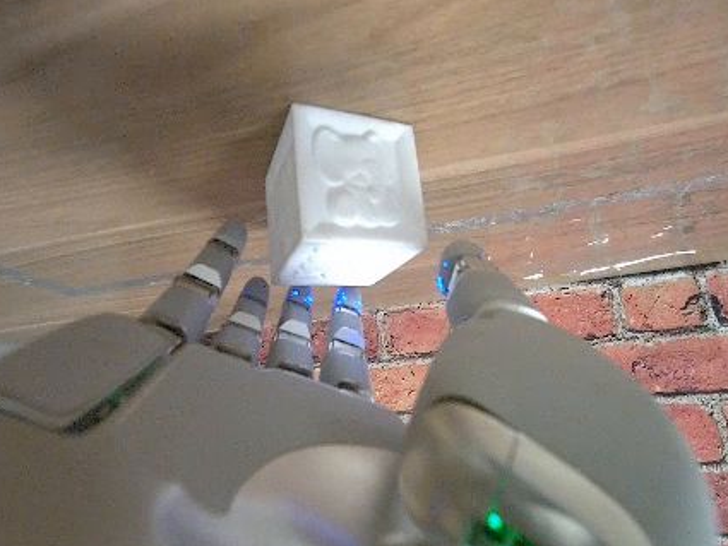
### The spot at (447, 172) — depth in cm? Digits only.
20.3

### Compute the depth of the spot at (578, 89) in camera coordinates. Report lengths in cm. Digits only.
15.8

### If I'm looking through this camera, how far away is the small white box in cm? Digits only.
13.4

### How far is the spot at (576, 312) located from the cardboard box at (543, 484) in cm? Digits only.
No cardboard box visible.

